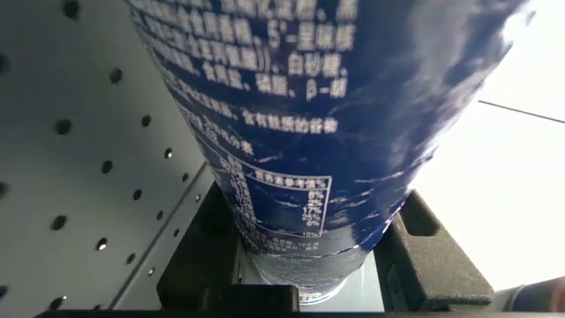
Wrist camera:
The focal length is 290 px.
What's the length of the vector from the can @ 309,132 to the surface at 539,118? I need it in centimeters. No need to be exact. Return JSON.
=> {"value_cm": 34}
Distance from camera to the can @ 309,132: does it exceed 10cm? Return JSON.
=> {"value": false}
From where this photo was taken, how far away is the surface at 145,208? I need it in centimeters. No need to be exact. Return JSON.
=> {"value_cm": 14}
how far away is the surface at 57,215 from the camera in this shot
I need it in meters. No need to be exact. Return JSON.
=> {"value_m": 0.10}
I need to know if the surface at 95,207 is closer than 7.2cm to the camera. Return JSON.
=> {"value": false}
